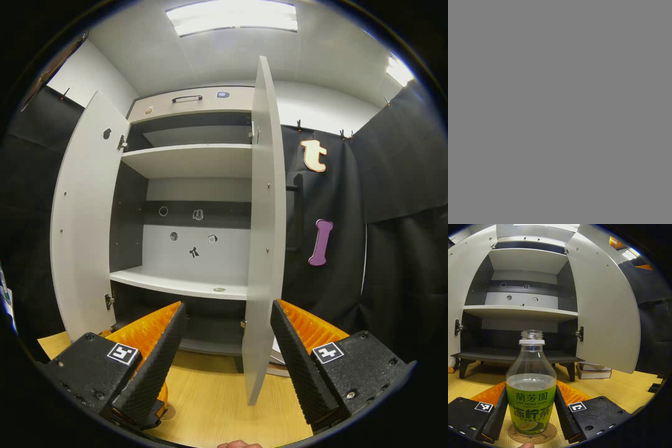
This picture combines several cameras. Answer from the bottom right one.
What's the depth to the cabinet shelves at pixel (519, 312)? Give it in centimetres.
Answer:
33.6 cm
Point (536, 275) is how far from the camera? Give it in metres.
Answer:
0.584 m
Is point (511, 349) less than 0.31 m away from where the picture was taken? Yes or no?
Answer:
No
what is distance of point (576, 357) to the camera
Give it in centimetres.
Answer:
39.0 cm
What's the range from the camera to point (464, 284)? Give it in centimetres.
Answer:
17.4 cm
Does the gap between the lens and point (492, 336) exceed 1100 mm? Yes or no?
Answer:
No
